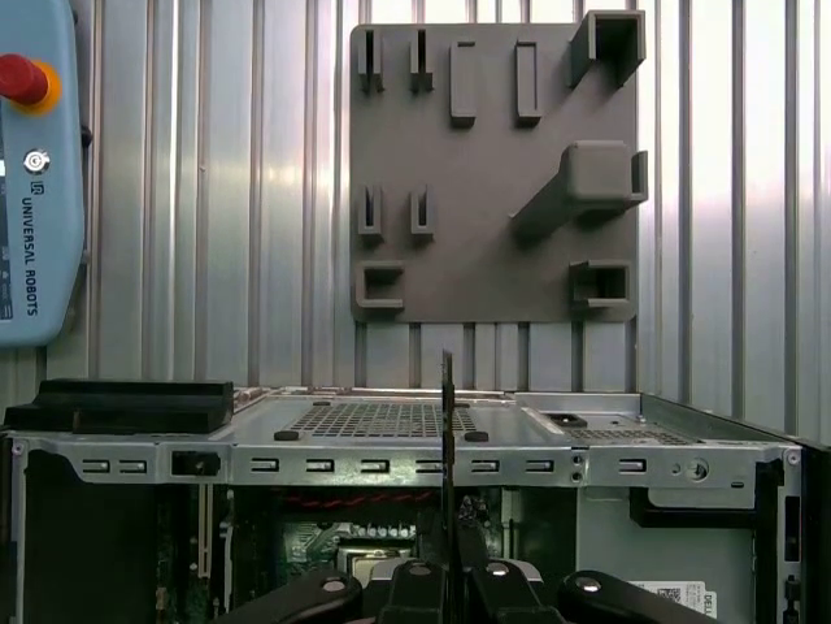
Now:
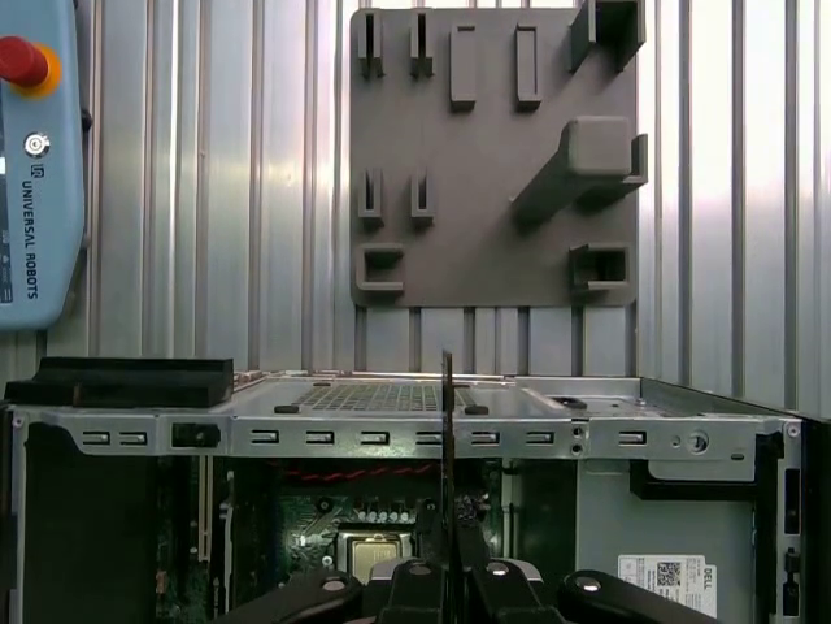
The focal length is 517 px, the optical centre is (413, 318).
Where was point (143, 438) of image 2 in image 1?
[143, 466]
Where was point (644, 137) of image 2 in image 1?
[644, 153]
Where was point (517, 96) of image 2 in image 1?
[517, 112]
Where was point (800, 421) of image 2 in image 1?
[800, 449]
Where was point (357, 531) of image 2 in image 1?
[357, 547]
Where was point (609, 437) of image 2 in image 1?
[609, 465]
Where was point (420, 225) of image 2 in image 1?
[420, 241]
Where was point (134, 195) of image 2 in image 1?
[134, 210]
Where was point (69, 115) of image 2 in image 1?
[69, 131]
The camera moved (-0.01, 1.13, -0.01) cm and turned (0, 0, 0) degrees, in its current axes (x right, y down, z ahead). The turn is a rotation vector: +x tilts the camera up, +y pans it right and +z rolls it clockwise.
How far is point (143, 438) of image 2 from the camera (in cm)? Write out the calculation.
Match in image 1: (143, 466)
Lens distortion: small
With the camera's turn undone = (143, 466) rotated by (0, 0, 0) degrees = (143, 466)
Shift in y = 466 - 438 = 28 px
Pixels from centre = 466 - 318 = 148 px
Depth = (focal length × move down - pixels from centre × move ahead) / shift = (517 × 1.13 - 148 × (-0.01)) / 28 = (584.21 - (-1.48)) / 28 = 585.69 / 28 = 20.9 cm
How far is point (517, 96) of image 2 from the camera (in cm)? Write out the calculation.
Match in image 1: (517, 112)
Lens distortion: small
With the camera's turn undone = (517, 112) rotated by (0, 0, 0) degrees = (517, 112)
Shift in y = 112 - 96 = 16 px
Pixels from centre = 112 - 318 = -206 px
Depth = (focal length × move down - pixels from centre × move ahead) / shift = (517 × 1.13 - (-206) × (-0.01)) / 16 = (584.21 - 2.06) / 16 = 582.15 / 16 = 36.4 cm
